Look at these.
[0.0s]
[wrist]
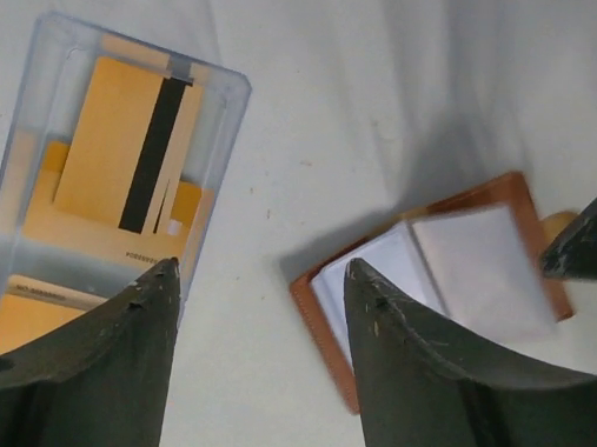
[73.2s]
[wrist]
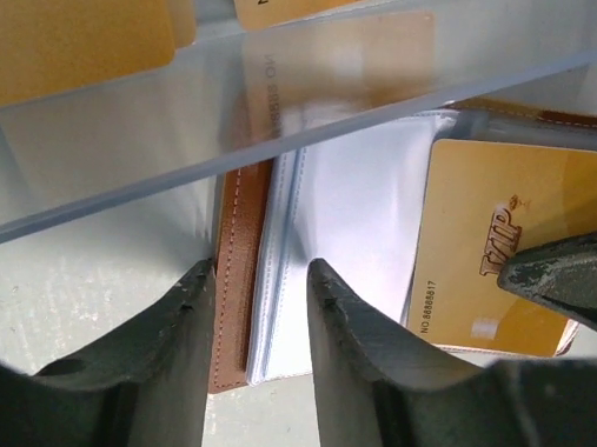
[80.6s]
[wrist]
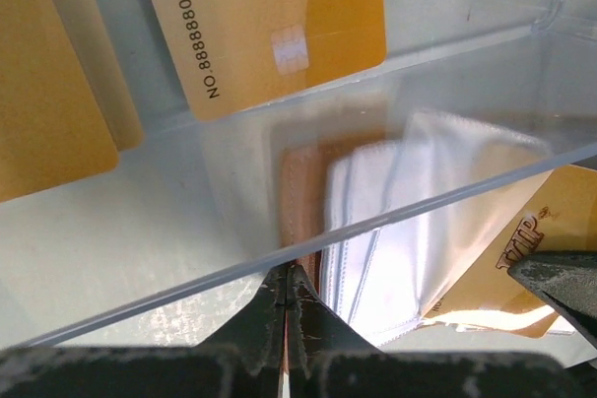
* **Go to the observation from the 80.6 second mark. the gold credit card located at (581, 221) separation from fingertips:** 10.3 cm
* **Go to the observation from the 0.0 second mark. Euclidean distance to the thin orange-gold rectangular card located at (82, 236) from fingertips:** 16.3 cm
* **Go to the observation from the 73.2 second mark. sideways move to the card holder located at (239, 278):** left by 0.6 cm
